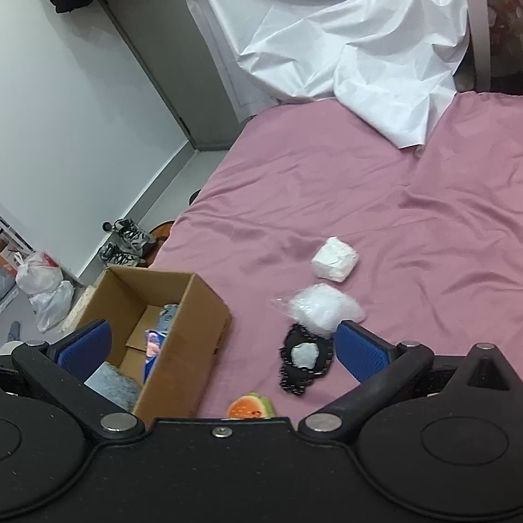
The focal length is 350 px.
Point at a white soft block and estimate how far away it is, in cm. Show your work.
Position in the image: (335, 259)
Endpoints: (323, 277), (346, 243)
Span in the image = sqrt((346 - 323)**2 + (277 - 243)**2) = 41 px
Physical span ~ 4.5 cm
Distance = focal length * physical span / span in the image = 350 * 4.5 / 41 = 38.4 cm
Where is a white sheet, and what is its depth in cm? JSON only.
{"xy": [291, 25], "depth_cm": 68.6}
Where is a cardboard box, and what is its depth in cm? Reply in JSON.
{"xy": [128, 297], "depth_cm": 46.8}
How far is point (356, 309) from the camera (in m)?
0.321
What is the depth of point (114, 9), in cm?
128.3
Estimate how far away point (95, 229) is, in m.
1.476
